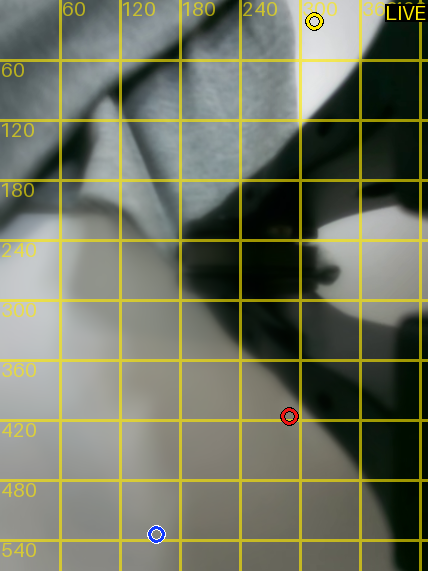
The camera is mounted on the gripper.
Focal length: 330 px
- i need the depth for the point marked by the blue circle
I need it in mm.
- 117mm
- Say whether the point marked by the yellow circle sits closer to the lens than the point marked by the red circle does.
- no
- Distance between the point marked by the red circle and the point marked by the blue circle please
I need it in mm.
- 60mm
